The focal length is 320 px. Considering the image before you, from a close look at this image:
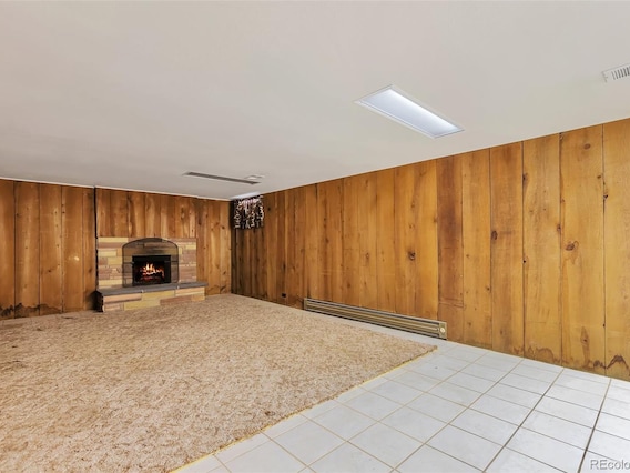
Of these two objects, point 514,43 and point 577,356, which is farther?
point 577,356

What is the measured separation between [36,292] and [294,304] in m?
4.46

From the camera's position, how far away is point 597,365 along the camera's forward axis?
3.01 meters

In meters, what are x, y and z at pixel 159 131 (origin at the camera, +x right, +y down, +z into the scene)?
(-1.47, -0.99, 2.93)

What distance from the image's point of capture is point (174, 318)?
511 cm

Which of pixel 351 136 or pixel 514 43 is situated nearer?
pixel 514 43

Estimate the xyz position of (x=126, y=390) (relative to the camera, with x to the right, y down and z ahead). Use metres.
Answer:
(-1.57, 1.28, 2.58)

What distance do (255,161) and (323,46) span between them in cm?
254

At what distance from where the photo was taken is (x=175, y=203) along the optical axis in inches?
270

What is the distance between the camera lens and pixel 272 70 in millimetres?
1915

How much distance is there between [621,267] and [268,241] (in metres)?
5.41

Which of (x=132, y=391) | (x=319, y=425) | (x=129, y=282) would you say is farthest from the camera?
(x=129, y=282)

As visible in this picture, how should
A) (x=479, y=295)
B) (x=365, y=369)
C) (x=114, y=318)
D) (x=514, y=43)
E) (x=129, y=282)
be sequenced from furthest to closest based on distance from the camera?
(x=129, y=282) → (x=114, y=318) → (x=479, y=295) → (x=365, y=369) → (x=514, y=43)

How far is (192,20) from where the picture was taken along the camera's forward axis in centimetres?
147

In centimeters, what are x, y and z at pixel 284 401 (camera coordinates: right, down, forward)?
(-24, 127, 242)

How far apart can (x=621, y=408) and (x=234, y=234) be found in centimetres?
694

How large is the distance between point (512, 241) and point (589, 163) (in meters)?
0.98

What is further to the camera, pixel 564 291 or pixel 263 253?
pixel 263 253

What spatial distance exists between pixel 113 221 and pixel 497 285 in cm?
649

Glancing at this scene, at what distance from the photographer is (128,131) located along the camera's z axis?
2.91 metres

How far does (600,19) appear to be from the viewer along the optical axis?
1559 millimetres

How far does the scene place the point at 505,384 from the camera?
2.78m

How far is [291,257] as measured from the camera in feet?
20.7
